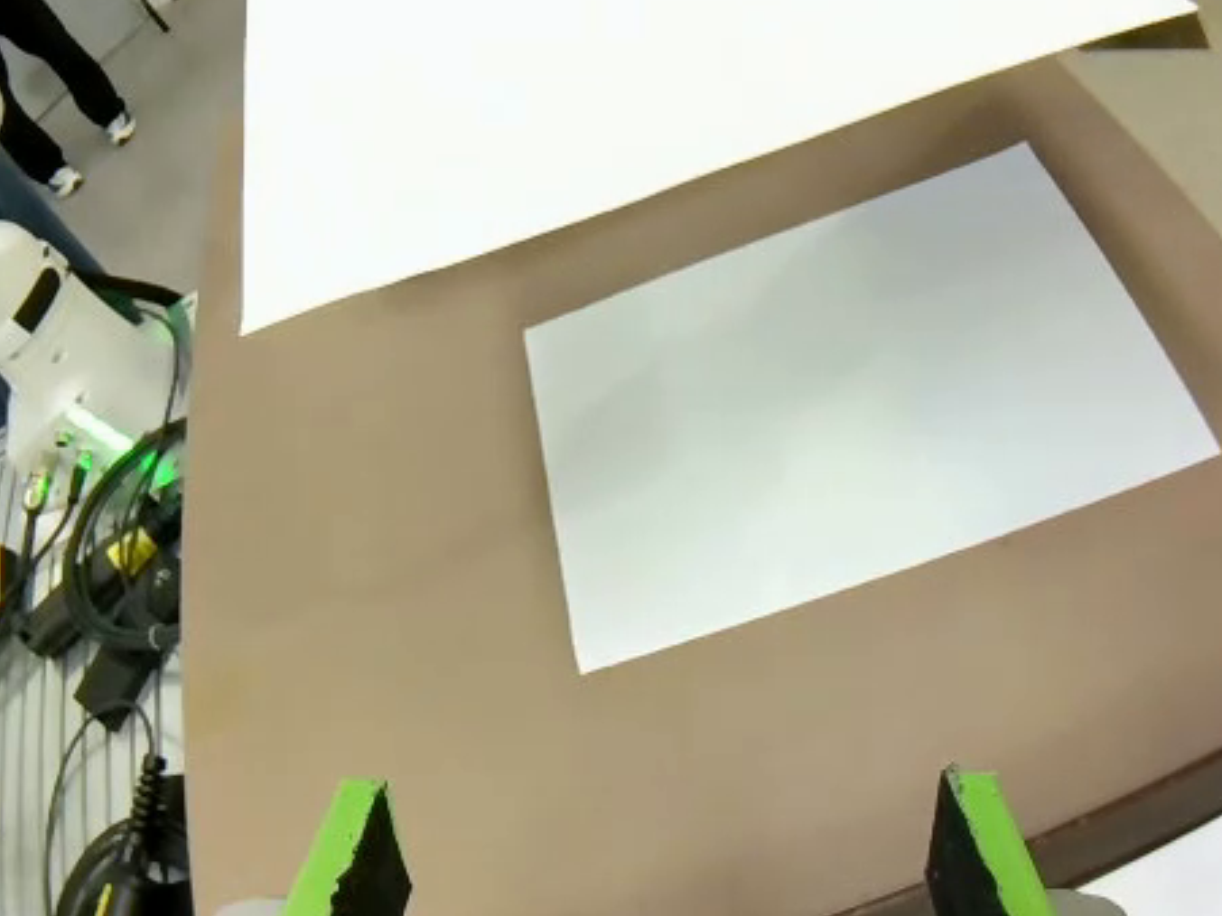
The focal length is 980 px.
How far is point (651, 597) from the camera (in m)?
0.432
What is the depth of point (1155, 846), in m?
0.310
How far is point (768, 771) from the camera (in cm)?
37.6
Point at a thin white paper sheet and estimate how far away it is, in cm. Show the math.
Pixel: (917, 375)
Opposite edges: (553, 507), (1129, 297)
Apparent size = √((1129 - 553)² + (507 - 297)²) = 613 px
Real size ≈ 29.6 cm
Distance = focal length · real size / apparent size = 980 · 29.6 / 613 = 47.3 cm
